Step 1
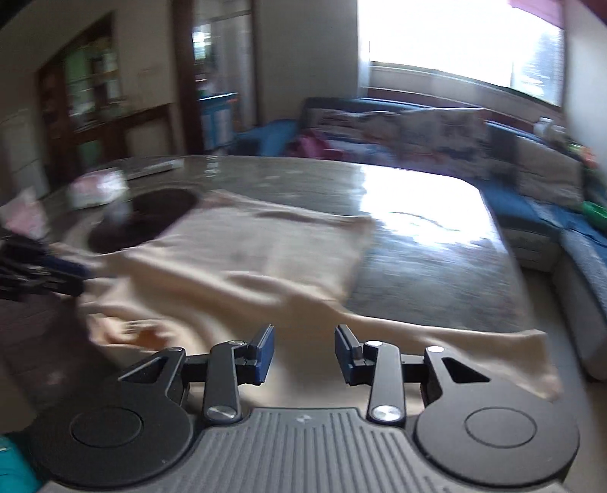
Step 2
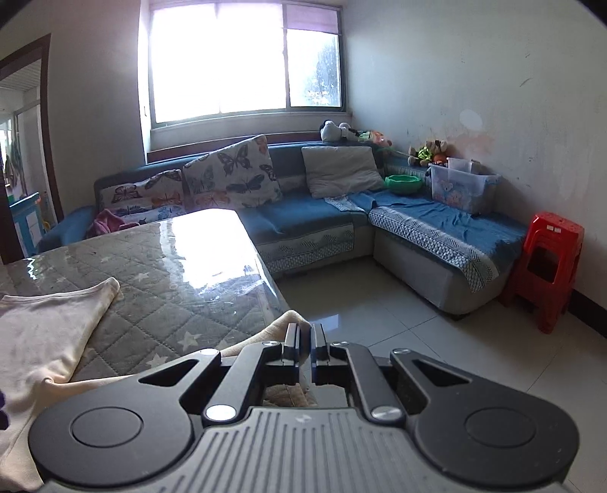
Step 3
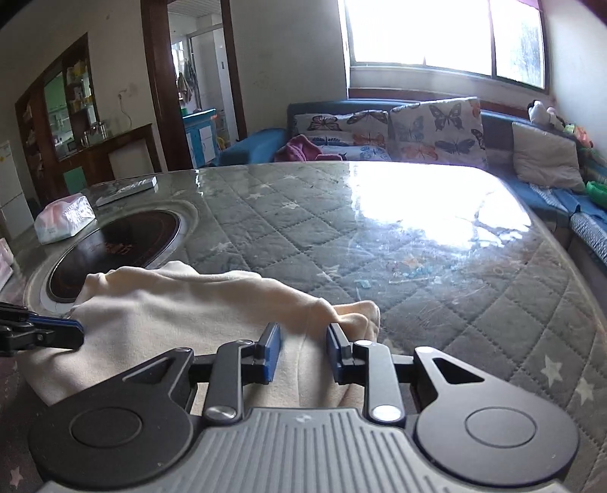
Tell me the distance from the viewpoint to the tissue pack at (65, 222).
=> 37.7 centimeters from the camera.
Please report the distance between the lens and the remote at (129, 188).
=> I'd say 53.7 centimeters.
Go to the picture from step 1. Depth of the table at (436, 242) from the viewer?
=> 36.0 centimeters.
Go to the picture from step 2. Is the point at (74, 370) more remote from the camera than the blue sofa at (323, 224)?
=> no
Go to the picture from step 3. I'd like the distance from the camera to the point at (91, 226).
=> Its depth is about 42.5 centimeters.
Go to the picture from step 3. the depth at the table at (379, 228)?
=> 30.2 centimeters from the camera.
